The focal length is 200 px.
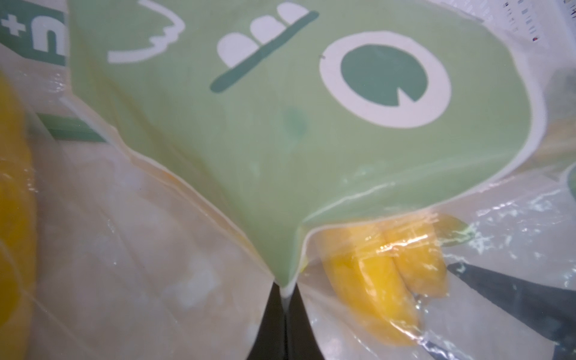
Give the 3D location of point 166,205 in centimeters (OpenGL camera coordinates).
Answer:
(-7.7, -1.8, -13.1)

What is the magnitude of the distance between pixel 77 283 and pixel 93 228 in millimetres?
27

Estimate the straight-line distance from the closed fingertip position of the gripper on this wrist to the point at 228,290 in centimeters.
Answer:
5.6

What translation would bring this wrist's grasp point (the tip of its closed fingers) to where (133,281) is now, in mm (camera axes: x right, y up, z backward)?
(-88, -7, -22)

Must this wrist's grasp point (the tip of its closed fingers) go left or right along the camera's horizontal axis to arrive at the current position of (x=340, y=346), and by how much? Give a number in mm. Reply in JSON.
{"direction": "right", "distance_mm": 41}

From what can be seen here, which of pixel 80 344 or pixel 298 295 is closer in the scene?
pixel 298 295

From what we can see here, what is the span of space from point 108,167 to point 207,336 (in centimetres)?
11.5

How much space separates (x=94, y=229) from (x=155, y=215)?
3.1 cm

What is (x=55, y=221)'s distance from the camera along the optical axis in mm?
112

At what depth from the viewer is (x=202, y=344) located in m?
0.12

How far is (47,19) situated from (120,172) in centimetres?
8.0

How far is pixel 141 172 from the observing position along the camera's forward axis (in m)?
0.13

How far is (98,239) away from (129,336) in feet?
0.18

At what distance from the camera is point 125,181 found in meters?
0.13

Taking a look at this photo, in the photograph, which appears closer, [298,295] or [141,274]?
[298,295]

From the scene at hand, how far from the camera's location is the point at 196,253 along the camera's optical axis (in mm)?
131

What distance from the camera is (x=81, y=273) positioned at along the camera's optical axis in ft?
0.36

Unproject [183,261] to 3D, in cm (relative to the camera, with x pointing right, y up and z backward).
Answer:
(-6.4, -5.1, -12.8)

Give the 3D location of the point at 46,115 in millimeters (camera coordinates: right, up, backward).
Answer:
(-141, 33, -119)

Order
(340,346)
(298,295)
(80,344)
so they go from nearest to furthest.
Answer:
(298,295)
(80,344)
(340,346)

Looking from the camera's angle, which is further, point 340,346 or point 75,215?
point 340,346

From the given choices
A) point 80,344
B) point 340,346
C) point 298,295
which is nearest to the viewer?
point 298,295

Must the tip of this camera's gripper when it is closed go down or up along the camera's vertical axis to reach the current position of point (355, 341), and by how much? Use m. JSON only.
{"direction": "down", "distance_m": 0.068}

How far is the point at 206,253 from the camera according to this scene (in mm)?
133

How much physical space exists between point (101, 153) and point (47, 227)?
45 millimetres

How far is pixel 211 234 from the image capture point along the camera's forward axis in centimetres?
13.7

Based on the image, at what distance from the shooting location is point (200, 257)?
0.13m
